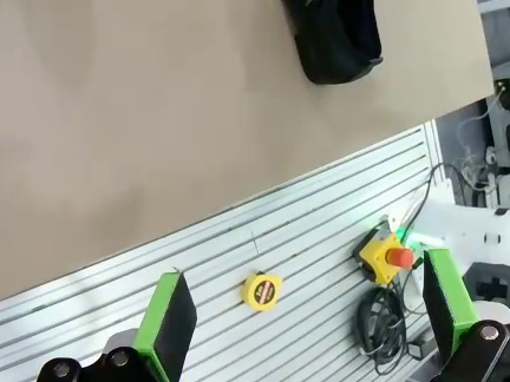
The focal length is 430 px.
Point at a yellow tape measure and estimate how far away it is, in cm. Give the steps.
Position in the image: (260, 291)
Endpoints: (255, 310), (265, 274)
Apparent span = √((265 − 255)² + (310 − 274)²) = 37 px
Physical span ≈ 5.9 cm
Depth = focal length × physical span / apparent span = 430 × 5.9 / 37 = 68.6 cm
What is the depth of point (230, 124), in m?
0.496
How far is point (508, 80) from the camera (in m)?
2.576
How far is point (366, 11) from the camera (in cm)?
51.6
